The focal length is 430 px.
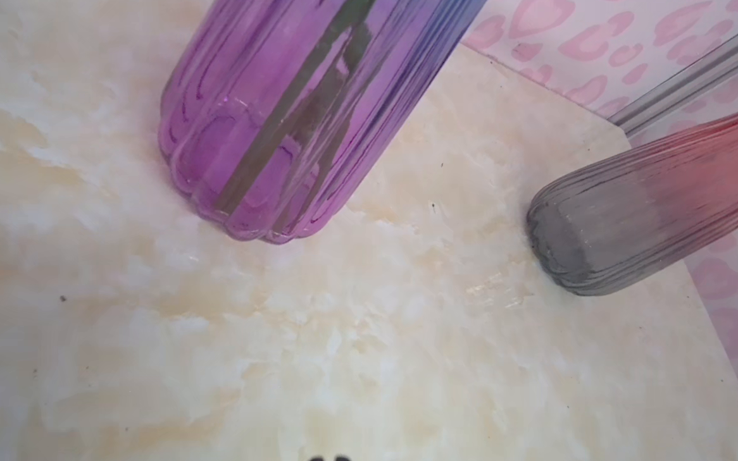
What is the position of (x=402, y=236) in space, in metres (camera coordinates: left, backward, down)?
(-0.021, -0.301, 0.004)

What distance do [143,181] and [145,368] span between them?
8.6 centimetres

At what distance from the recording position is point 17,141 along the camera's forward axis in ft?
0.572

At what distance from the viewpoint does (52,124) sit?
187mm

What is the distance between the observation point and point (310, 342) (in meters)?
0.223

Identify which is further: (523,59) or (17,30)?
(523,59)

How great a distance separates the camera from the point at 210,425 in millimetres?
177

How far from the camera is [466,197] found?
1.204 feet

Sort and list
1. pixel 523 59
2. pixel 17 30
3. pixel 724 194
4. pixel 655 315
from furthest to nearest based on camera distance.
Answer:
pixel 523 59 → pixel 655 315 → pixel 724 194 → pixel 17 30

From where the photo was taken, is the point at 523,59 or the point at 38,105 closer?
the point at 38,105

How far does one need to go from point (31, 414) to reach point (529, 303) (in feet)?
1.086

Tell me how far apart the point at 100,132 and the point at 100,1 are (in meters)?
0.085

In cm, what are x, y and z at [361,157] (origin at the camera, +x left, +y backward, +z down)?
(0.5, -18.6, -2.9)

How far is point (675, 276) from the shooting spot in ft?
1.877

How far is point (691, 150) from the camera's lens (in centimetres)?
32.1

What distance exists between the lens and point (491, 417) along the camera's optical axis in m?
0.281

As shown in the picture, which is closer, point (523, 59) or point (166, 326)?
point (166, 326)

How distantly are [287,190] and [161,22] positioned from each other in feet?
0.489

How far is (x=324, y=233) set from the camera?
0.850 ft

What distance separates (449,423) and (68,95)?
267 millimetres

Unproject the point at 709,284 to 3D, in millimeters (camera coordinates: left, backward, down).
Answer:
(-464, -638, 71)

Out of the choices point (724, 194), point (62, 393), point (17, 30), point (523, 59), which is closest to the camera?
point (62, 393)

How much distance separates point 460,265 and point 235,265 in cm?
17.6
